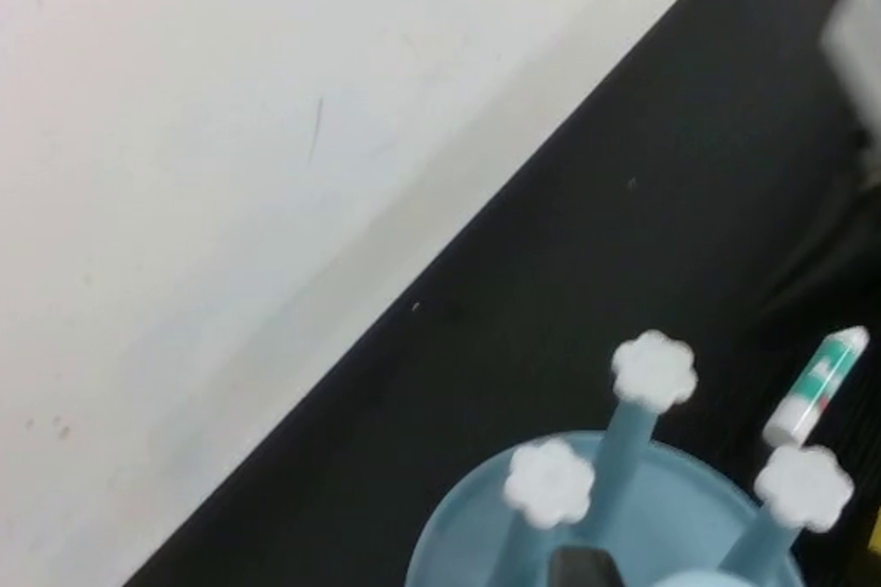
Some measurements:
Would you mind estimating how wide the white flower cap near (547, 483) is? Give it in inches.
1.2
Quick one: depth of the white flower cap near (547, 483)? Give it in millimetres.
365
